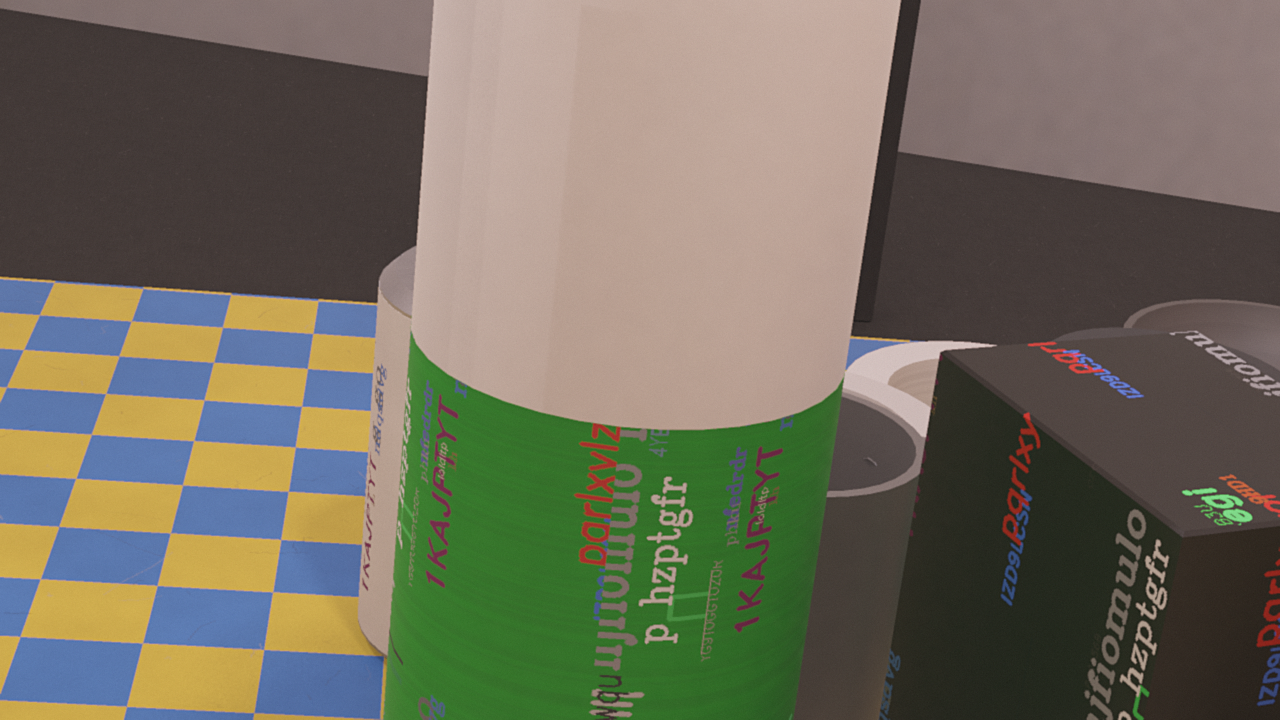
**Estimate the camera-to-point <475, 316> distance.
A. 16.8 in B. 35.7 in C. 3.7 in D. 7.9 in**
A

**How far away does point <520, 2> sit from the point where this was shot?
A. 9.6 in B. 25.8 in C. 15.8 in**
C

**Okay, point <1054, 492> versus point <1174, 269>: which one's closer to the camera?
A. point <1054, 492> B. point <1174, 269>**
A

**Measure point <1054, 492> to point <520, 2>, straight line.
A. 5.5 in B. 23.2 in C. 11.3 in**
A

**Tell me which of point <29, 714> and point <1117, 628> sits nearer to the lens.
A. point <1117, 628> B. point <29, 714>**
A

